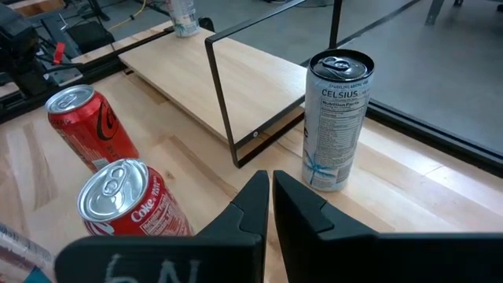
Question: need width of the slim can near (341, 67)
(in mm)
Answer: 52

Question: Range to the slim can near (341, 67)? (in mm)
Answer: 215

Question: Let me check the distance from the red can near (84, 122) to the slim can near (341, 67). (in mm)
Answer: 278

